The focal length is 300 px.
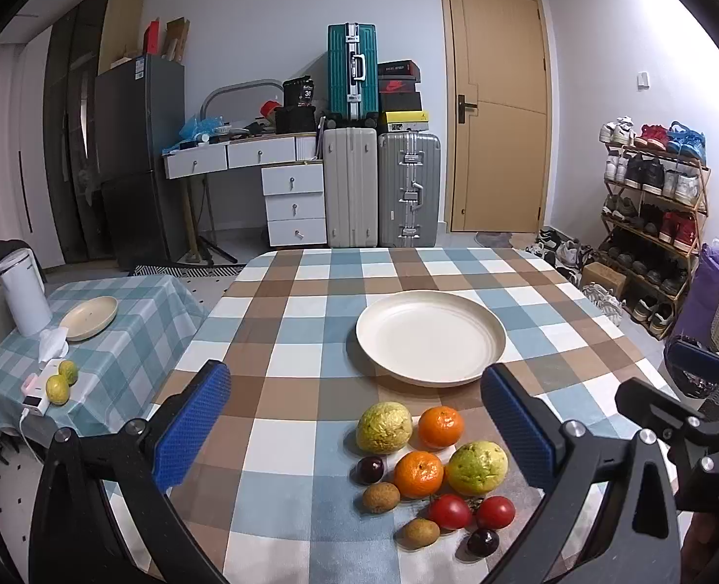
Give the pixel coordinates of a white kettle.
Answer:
(23, 292)

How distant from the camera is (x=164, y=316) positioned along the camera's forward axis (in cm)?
71.2

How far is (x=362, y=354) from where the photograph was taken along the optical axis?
14.91 inches

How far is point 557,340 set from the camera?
0.38m

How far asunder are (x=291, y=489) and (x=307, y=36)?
2337 millimetres

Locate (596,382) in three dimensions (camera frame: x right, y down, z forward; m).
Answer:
(0.311, 0.124, 0.291)

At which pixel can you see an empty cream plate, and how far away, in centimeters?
(431, 344), 38.6 centimeters

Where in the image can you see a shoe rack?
[656, 224]

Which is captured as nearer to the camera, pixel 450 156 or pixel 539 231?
pixel 450 156

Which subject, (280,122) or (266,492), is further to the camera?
(280,122)

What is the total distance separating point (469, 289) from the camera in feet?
1.72

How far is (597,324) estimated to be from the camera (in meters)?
0.40

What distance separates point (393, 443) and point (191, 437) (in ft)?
0.64

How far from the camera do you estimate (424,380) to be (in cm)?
29.8

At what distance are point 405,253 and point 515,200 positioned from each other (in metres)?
2.04

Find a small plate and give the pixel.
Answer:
(92, 317)

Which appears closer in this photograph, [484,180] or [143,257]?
[143,257]

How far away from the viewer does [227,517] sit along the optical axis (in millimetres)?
180

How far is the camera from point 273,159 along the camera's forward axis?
59.00 inches

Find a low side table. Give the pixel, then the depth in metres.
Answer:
(133, 322), 0.568 metres

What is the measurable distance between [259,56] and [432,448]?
2.33 meters

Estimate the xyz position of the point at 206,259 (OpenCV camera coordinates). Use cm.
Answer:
(-102.9, -20.9, 184.2)
